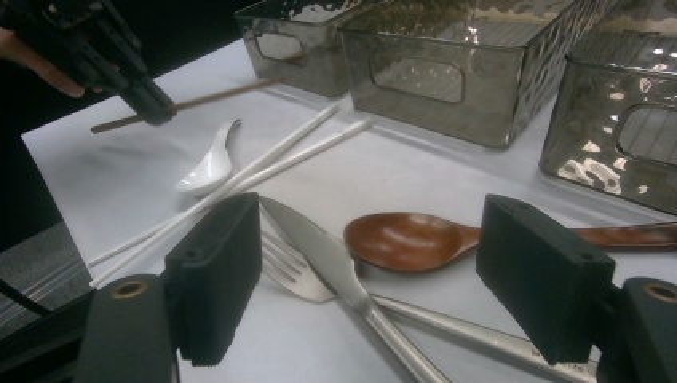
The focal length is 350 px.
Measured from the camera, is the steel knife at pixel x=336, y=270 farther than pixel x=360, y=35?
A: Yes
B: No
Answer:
B: No
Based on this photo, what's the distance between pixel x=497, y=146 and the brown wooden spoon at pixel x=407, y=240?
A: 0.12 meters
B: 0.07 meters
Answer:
A: 0.12 meters
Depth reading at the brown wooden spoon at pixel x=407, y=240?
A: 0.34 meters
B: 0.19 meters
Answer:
B: 0.19 meters
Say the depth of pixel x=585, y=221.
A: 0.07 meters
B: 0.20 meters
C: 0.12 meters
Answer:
B: 0.20 meters
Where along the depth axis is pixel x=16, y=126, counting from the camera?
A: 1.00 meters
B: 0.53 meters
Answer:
A: 1.00 meters
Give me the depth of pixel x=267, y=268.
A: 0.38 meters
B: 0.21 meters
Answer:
B: 0.21 meters
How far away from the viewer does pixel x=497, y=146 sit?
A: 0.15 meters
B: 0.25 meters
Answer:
B: 0.25 meters
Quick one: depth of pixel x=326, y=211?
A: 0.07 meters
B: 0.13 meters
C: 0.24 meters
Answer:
C: 0.24 meters
